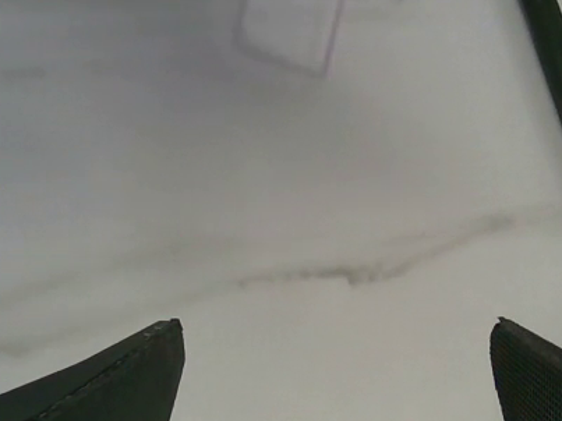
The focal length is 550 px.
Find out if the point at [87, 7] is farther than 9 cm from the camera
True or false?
True
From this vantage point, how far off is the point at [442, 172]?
~25.4 cm
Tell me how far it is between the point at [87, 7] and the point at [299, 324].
~14.7 cm
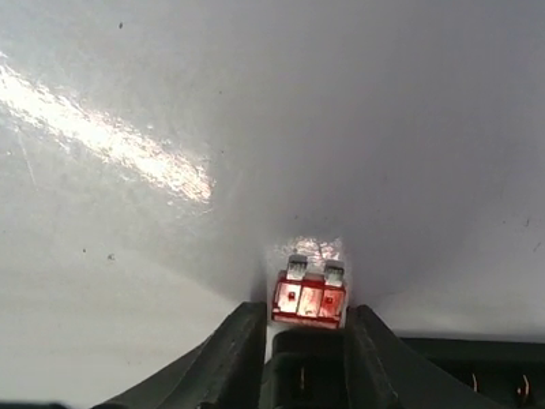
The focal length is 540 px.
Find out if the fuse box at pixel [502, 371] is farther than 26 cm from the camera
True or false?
False
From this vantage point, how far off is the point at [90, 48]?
~11.8 cm
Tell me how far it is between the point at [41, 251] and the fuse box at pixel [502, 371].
~13.0 cm
